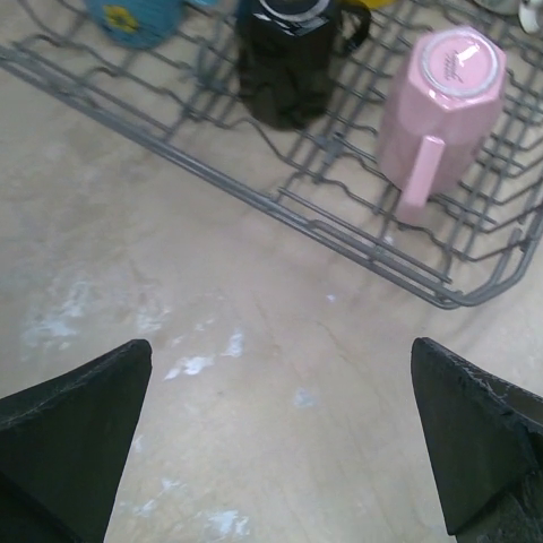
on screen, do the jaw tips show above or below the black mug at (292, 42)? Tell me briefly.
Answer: The jaw tips appear below the black mug at (292, 42) in the frame.
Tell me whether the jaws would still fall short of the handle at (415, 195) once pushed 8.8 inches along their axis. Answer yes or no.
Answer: No.
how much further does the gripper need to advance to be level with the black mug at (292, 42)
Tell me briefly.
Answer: That'd be 8.7 inches.
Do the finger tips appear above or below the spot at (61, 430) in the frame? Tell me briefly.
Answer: The finger tips appear above the spot at (61, 430) in the frame.
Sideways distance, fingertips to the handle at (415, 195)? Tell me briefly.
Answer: Probably 3.5 inches to the right.
